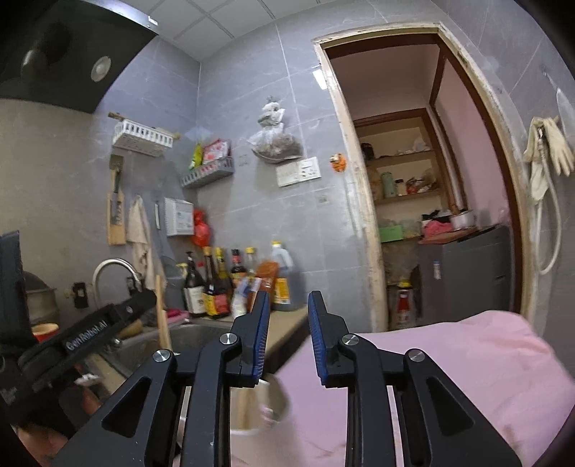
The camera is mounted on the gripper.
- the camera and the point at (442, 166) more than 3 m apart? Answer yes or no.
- No
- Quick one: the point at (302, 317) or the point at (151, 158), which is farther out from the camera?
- The point at (151, 158)
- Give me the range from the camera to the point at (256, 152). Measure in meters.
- 0.797 m
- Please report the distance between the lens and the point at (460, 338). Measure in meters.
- 0.274 m
